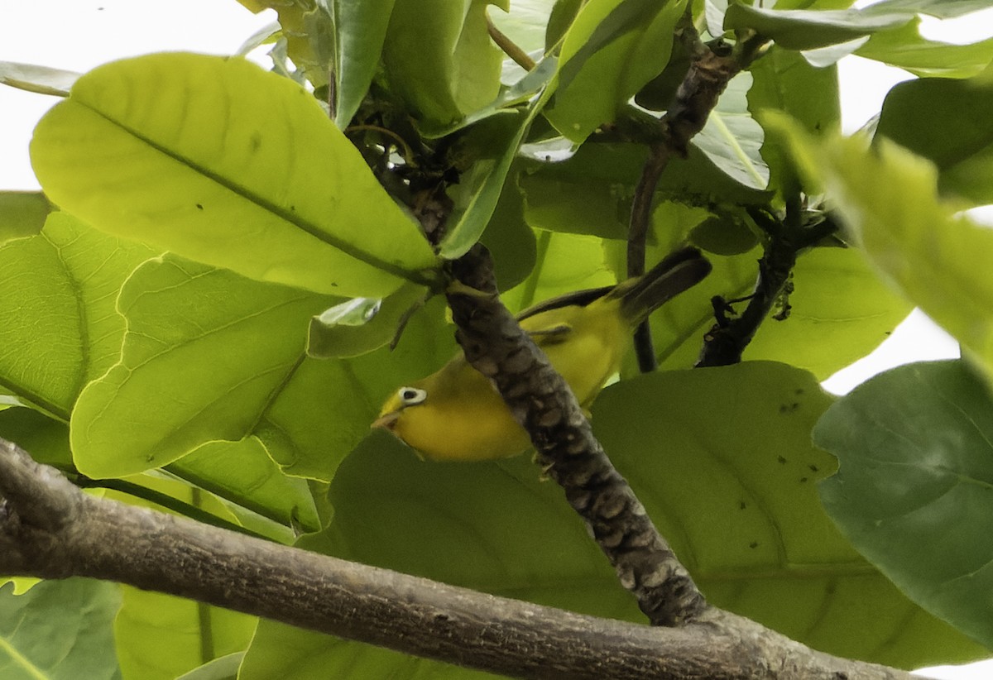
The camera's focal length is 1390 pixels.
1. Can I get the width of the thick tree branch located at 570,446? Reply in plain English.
Side to side, the width of the thick tree branch located at 570,446 is about 0.7 inches.
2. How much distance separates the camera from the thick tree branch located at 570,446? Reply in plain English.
In camera coordinates, the thick tree branch located at 570,446 has a depth of 15.3 inches.
